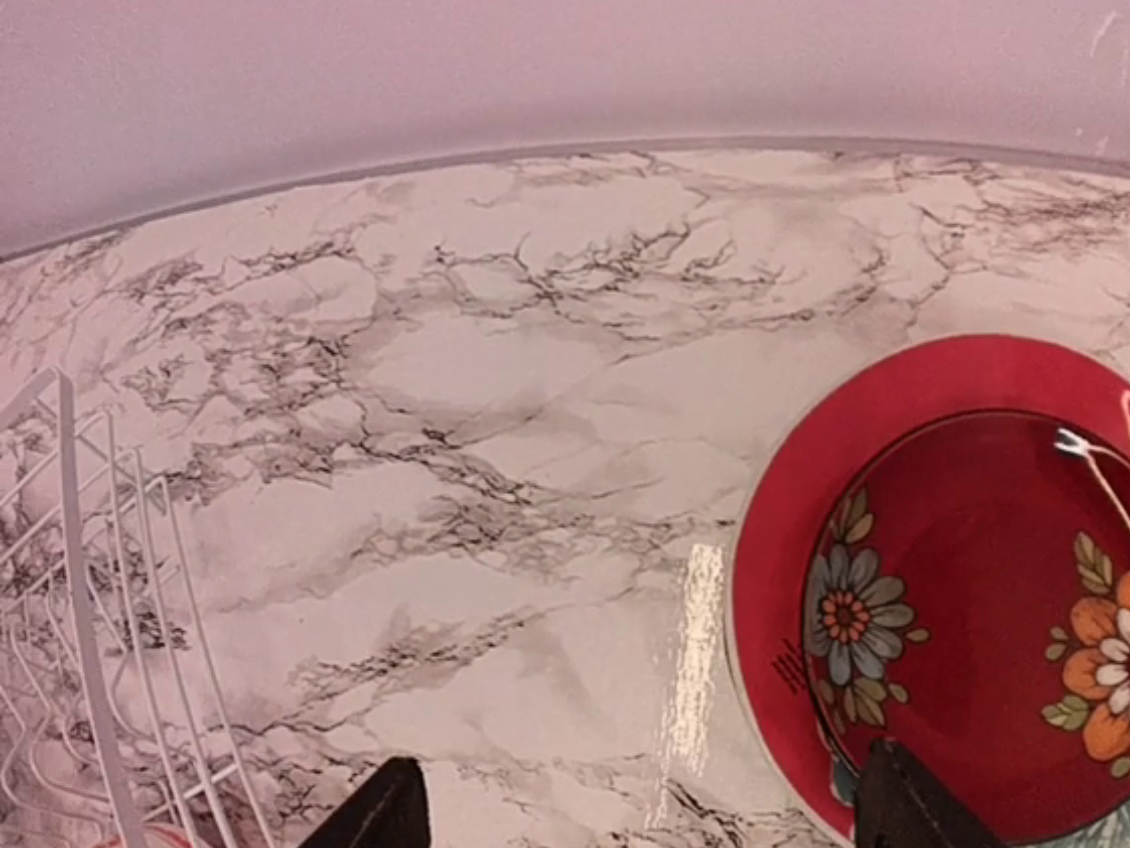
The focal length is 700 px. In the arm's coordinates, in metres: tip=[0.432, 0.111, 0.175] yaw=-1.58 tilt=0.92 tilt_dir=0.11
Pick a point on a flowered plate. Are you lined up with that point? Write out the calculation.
Flowered plate: at (987, 558)
Spot straight below the gripper: (703, 772)
Error right in the image ≈ 0.112 m
Error up in the image ≈ 0.068 m
Image right, in the arm's axes = (cos(yaw), sin(yaw)) = (cos(-1.58), sin(-1.58)) = (-0.009, -1.000)
Image up, in the arm's axes = (-sin(yaw), cos(yaw)) = (1.000, -0.009)
Move = error right * image right + error up * image up = 0.112 * (-0.009, -1.000) + 0.068 * (1.000, -0.009) = (0.067, -0.113) m
Goal = tip + move = (0.432, 0.111) + (0.067, -0.113) = (0.499, -0.002) m
Distance to move = sqrt(0.067^2 + (-0.113)^2) = 0.131 m
Lined up (within 0.02 m)? 0.131 >= 0.02, so no
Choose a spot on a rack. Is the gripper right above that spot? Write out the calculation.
Rack: at (87, 649)
Spot straight below the gripper: (703, 772)
Error right in the image ≈ -0.205 m
Error up in the image ≈ 0.024 m
Image right, in the arm's axes = (cos(yaw), sin(yaw)) = (cos(-1.58), sin(-1.58)) = (-0.009, -1.000)
Image up, in the arm's axes = (-sin(yaw), cos(yaw)) = (1.000, -0.009)
Move = error right * image right + error up * image up = -0.205 * (-0.009, -1.000) + 0.024 * (1.000, -0.009) = (0.026, 0.205) m
Goal = tip + move = (0.432, 0.111) + (0.026, 0.205) = (0.458, 0.316) m
Distance to move = sqrt(0.026^2 + 0.205^2) = 0.207 m
Lined up (within 0.02 m)? 0.207 >= 0.02, so no
